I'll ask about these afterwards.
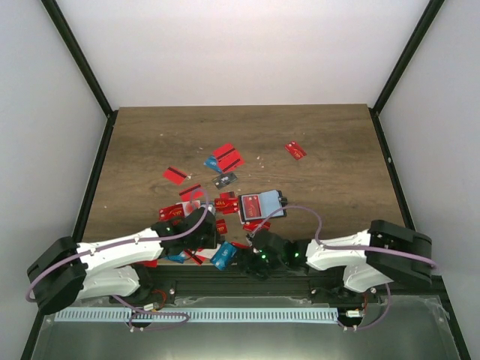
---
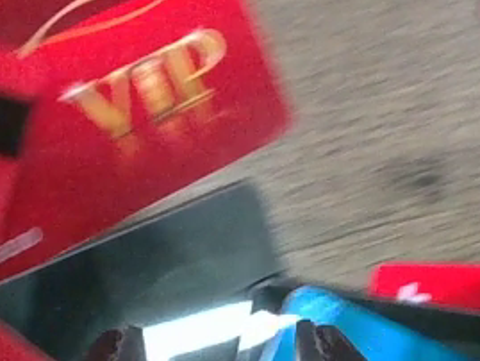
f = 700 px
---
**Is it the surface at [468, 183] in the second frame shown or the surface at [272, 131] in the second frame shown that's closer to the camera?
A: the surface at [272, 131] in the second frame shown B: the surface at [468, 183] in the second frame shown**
A

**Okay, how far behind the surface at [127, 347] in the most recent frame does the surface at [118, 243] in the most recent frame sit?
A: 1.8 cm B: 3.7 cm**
B

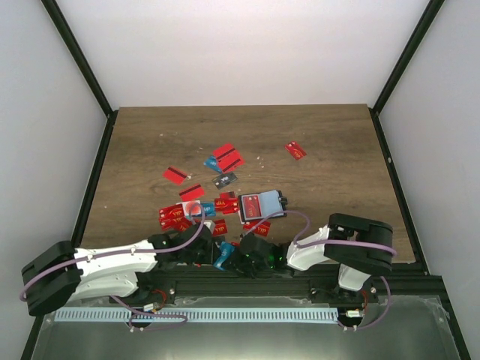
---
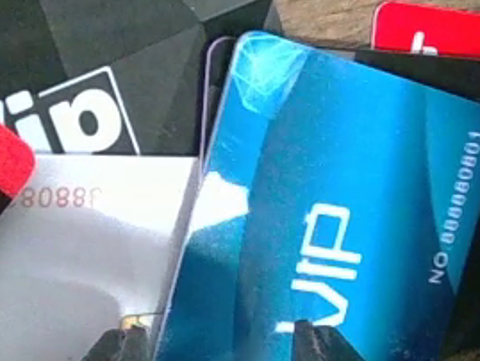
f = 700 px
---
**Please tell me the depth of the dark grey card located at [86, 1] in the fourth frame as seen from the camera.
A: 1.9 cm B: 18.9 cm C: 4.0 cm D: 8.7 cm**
D

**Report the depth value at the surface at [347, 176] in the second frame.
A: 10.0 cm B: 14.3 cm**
B

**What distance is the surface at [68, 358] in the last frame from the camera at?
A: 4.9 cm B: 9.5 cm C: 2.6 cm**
B

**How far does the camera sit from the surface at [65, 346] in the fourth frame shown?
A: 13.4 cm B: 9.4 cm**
B

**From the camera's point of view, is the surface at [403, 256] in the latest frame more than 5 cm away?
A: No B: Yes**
B

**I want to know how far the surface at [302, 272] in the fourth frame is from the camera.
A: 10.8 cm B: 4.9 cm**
A

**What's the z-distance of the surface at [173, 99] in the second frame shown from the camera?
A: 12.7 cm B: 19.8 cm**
A

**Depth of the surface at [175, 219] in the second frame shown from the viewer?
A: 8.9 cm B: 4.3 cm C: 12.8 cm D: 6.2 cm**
C

